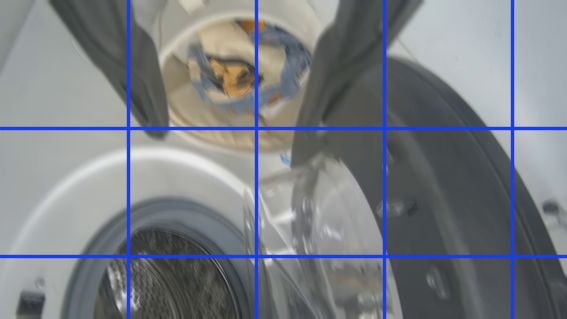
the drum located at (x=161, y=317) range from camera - 697mm.
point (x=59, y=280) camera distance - 315mm.
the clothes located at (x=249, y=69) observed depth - 464mm.
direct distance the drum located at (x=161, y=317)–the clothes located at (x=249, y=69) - 576mm.
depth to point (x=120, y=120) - 459mm.
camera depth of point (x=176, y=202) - 495mm.
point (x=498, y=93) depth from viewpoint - 968mm.
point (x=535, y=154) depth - 1315mm.
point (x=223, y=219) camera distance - 556mm.
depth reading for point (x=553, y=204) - 1750mm.
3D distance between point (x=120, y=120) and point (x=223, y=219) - 230mm.
